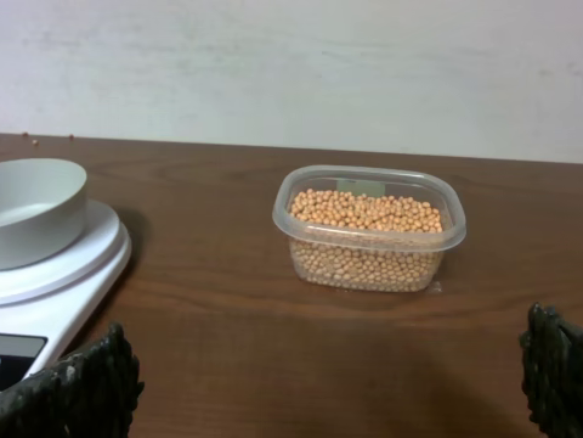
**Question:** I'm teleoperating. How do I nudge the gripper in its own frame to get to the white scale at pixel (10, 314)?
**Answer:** 22.4 cm left, 11.0 cm down and 15.4 cm forward.

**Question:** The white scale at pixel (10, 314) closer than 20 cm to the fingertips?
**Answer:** No.

